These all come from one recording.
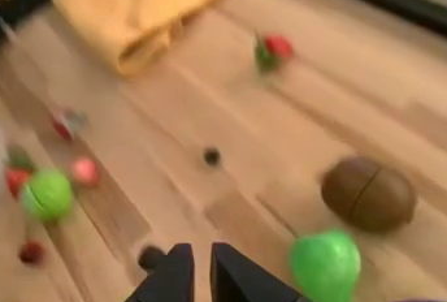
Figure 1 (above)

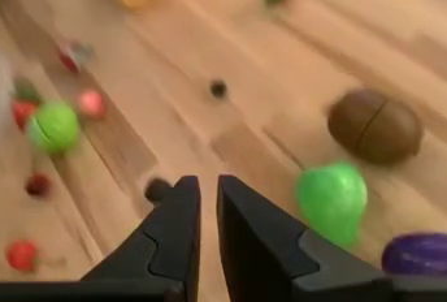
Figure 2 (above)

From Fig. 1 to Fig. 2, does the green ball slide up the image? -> yes
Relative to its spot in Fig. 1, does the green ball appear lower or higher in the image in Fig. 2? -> higher
